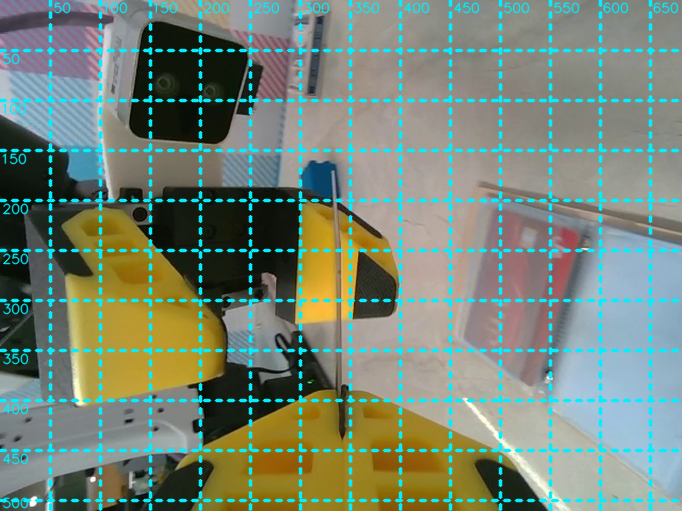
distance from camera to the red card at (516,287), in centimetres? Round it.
23 cm.

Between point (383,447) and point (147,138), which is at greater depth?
Point (147,138).

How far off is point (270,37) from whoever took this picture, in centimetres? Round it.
61 cm.

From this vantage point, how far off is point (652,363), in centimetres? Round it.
17 cm.

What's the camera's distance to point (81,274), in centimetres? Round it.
10 cm.

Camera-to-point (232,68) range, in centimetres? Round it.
16 cm.

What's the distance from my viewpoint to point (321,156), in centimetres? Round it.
49 cm.

